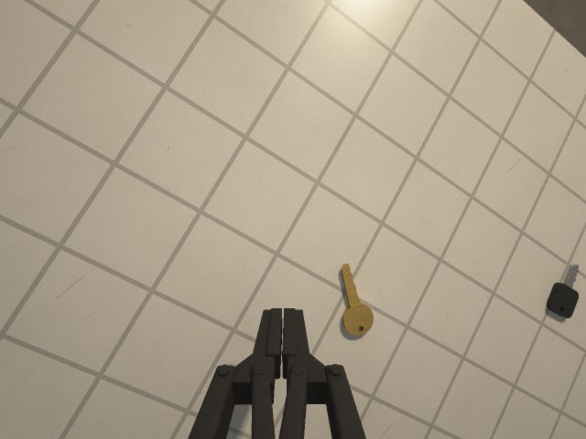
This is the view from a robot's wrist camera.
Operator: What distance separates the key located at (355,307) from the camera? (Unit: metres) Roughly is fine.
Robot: 0.18
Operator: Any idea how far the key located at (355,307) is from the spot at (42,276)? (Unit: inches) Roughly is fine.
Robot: 8
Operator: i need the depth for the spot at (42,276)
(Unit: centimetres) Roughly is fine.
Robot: 15
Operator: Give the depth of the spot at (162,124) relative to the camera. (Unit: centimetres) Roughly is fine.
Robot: 16
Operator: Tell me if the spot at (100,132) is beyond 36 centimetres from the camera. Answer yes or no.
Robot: No
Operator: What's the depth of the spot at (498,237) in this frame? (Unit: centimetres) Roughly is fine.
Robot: 21
